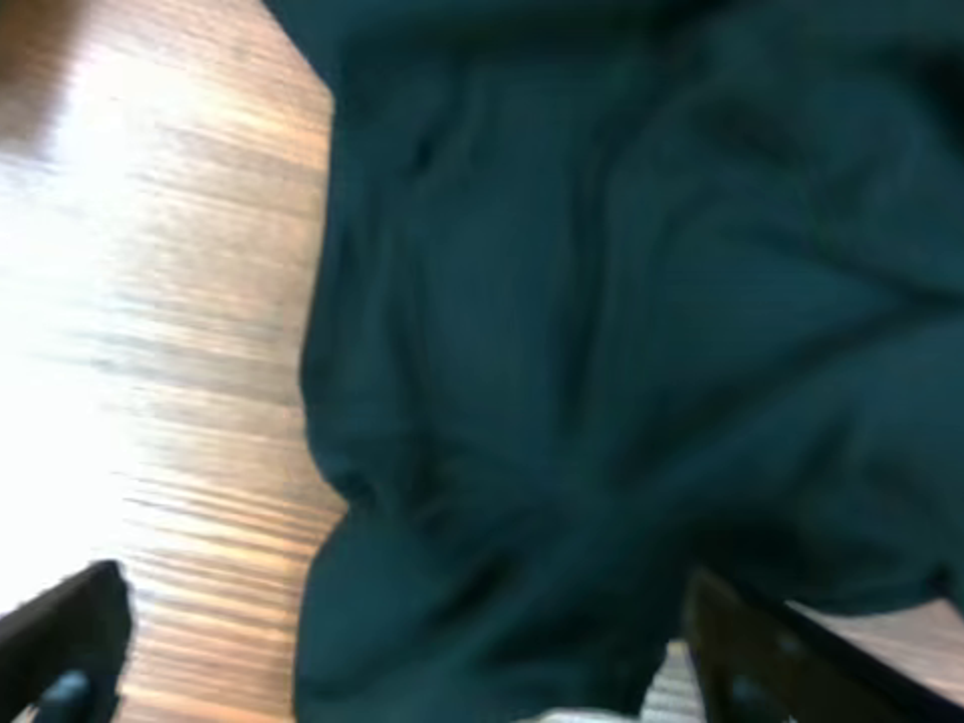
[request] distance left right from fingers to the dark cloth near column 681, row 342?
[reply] Right by 0.104 meters.
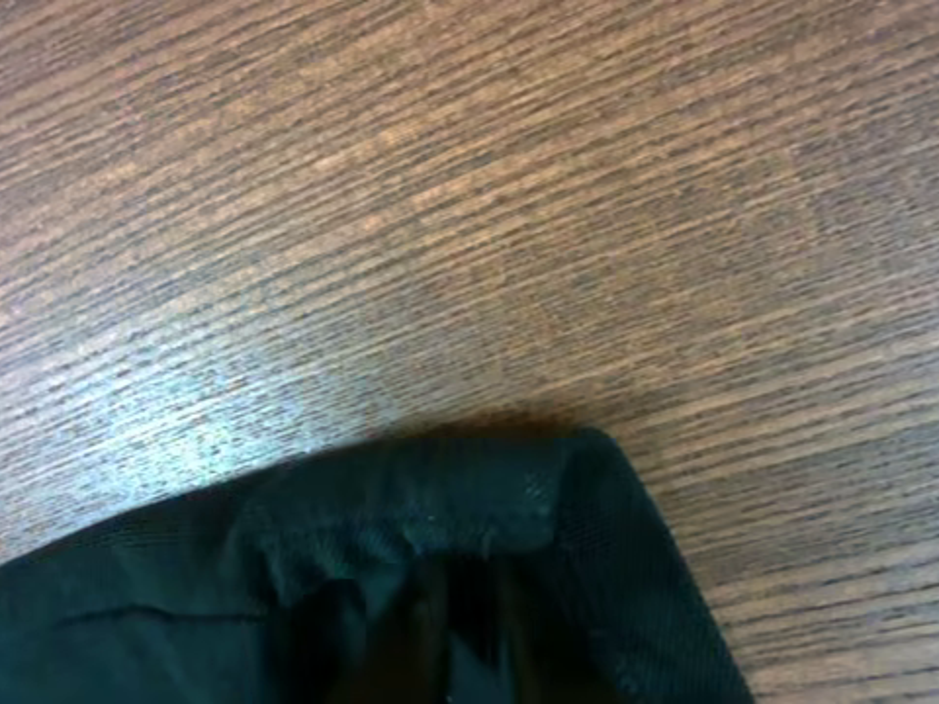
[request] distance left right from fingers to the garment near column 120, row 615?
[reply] Left by 0.069 meters.
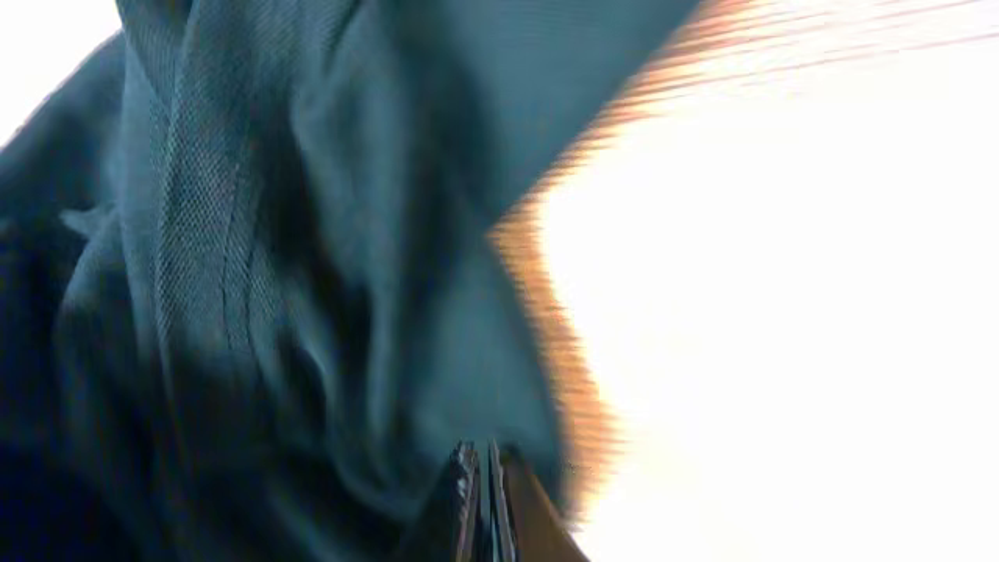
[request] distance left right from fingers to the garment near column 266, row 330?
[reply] Left by 0.059 meters.
